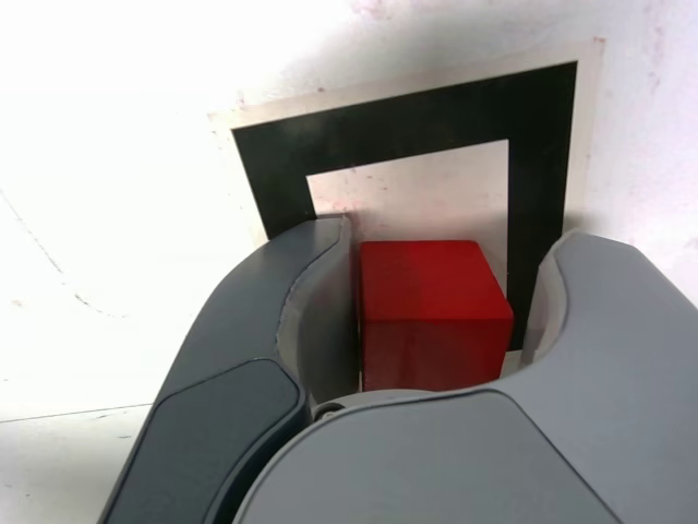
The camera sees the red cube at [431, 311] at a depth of 0.11 m.
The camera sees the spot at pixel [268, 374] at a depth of 0.07 m.
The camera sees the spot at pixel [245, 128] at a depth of 0.12 m.
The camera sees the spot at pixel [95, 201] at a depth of 0.14 m.
